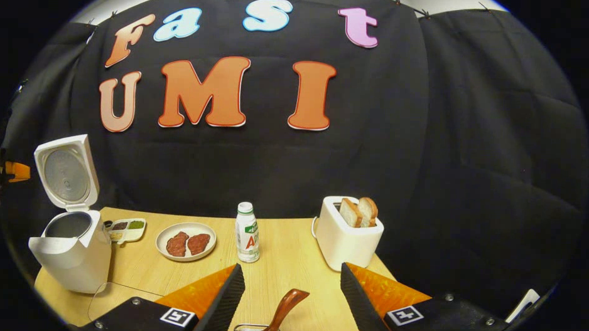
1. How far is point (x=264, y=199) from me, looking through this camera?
About 0.787 m
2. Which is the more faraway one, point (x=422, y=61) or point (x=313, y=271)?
Point (x=422, y=61)
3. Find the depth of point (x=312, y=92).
About 0.698 m
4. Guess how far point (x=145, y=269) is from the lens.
About 0.363 m
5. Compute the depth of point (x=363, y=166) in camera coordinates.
About 0.806 m
